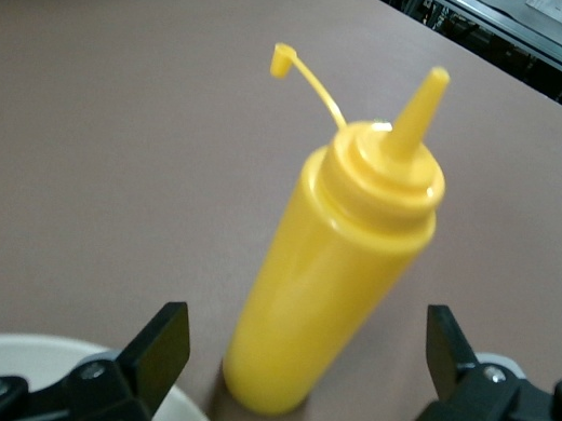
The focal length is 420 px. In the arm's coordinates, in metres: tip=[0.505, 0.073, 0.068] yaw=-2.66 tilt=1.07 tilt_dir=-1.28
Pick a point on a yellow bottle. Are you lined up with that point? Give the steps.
Yellow bottle: pixel (356, 223)
Spot straight below the gripper: (311, 315)
Offset right in the picture ≈ -0.003 m
Offset up in the picture ≈ -0.006 m (measured in the arm's xy plane; from this camera angle, the point appears above the landing spot)
Picture right, in the arm's axes = (cos(yaw), sin(yaw)) = (cos(-2.66), sin(-2.66)) = (-0.886, -0.463)
Picture up, in the arm's axes = (-sin(yaw), cos(yaw)) = (0.463, -0.886)
Move = offset right * picture right + offset up * picture up = -0.003 * (-0.886, -0.463) + (-0.006) * (0.463, -0.886) = (0.000, 0.007) m
Goal = tip + move = (0.505, 0.073) + (0.000, 0.007) = (0.505, 0.080) m
Length of the move = sqrt(0.000^2 + 0.007^2) = 0.007 m
Lined up (within 0.02 m)? 0.007 < 0.02, so yes
